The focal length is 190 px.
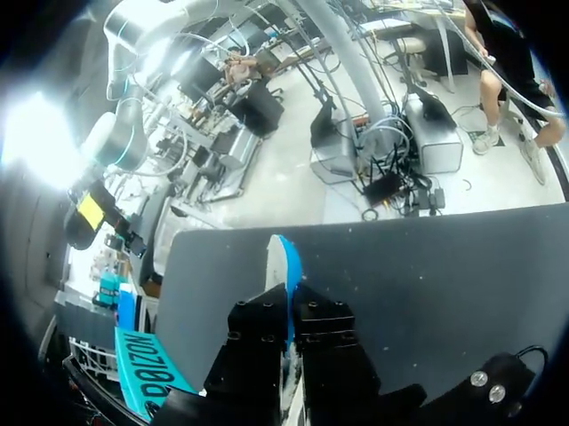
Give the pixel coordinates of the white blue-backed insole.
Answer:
(284,262)

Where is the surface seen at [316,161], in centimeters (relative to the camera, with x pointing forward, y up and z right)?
(91.8, 28.9, 13.2)

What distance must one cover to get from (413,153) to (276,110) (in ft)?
5.78

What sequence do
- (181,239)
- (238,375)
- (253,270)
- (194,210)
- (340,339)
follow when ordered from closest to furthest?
(238,375) < (340,339) < (253,270) < (181,239) < (194,210)

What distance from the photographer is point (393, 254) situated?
17.2cm

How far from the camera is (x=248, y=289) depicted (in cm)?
26.8

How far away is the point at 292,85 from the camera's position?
239.1cm

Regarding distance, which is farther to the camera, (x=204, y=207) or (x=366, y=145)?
(x=204, y=207)

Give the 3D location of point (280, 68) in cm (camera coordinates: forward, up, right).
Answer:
(81.0, 84.8, -5.3)

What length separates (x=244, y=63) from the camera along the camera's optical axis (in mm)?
1956

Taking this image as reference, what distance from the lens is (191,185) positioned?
282.6 cm

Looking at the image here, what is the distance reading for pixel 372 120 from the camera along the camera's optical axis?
2.463 feet

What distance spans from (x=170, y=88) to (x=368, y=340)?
20.869 feet

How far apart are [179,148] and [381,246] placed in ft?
13.03

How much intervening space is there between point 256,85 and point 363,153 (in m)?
1.66

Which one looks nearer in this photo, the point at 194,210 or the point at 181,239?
the point at 181,239

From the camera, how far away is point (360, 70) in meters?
0.53

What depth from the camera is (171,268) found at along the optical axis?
19.30 inches
